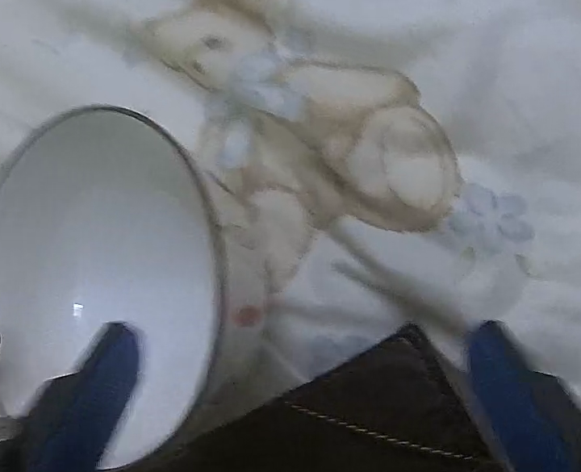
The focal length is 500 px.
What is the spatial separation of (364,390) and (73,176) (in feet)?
0.40

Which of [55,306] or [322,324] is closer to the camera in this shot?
[322,324]

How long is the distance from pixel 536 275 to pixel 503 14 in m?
0.08

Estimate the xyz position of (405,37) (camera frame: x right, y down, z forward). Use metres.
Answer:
(0.035, -0.060, 0.139)

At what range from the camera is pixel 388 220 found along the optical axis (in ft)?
0.46

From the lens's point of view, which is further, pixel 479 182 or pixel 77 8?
pixel 77 8

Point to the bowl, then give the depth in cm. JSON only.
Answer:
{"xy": [98, 257], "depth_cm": 18.9}

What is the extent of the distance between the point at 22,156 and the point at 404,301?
13.7 cm

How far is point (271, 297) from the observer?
0.541 feet

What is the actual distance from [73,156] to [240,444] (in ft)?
0.38

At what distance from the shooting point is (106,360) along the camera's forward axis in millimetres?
99

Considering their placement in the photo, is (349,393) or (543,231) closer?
(543,231)

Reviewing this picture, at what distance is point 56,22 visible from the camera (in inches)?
9.13

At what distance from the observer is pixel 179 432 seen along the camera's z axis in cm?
11.8

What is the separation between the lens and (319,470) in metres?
0.15

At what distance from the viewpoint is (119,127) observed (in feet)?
0.48

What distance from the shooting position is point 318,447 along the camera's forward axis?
0.493ft

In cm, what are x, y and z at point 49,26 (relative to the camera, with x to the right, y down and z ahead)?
(-13.5, -11.3, 23.4)
